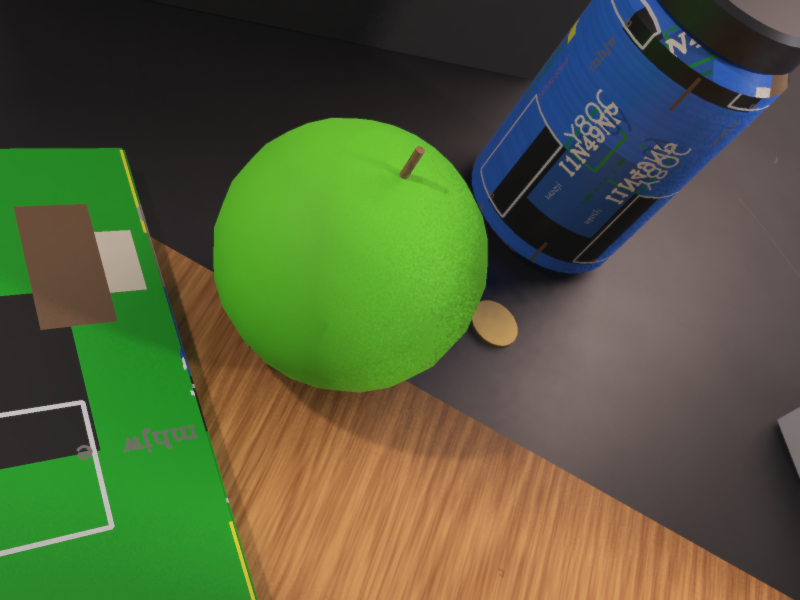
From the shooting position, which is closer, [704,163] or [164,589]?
[164,589]

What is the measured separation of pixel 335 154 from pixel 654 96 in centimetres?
10.9

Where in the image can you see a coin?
(494,324)

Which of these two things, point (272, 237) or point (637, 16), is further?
point (637, 16)

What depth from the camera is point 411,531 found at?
0.819ft

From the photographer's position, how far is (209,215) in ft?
0.925

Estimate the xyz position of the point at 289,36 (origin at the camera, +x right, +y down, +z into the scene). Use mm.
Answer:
(-45, -108, 349)

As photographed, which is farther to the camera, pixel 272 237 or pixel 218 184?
pixel 218 184

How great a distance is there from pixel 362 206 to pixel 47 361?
3.61 inches

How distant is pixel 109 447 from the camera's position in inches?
8.50

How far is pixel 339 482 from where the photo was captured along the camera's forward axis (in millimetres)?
249

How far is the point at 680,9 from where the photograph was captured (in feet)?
0.819

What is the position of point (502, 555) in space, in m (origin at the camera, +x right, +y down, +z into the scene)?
(0.031, 0.078, 0.258)

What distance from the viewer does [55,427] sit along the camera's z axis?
0.698 ft

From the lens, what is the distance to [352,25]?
1.164ft

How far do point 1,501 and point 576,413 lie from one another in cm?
18.8

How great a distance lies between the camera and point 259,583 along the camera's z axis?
0.223 metres
